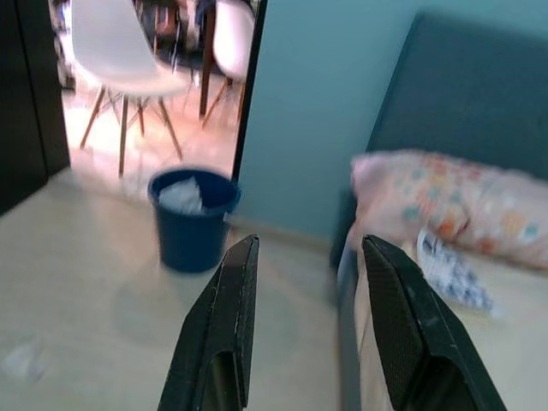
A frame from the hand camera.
Q: i need the depth for the spot at pixel column 50, row 386
A: 80.0 cm
B: 138.5 cm
A: A: 80.0 cm
Q: Need depth of the spot at pixel column 98, row 354 from the camera.
A: 380.3 cm
B: 86.9 cm
C: 181.8 cm
A: B: 86.9 cm
Q: Which of the spot at pixel column 386, row 50 and the spot at pixel column 456, row 247 is the camera farther from?
A: the spot at pixel column 386, row 50
B: the spot at pixel column 456, row 247
A: A: the spot at pixel column 386, row 50
Q: Could you tell me how far apart the spot at pixel column 216, row 213 and the spot at pixel column 98, row 354 really are?
A: 25.2 cm
B: 46.7 cm
A: B: 46.7 cm
Q: how far away is the spot at pixel column 169, row 269 from the camera in this shot
A: 113.8 cm
B: 61.3 cm
A: A: 113.8 cm
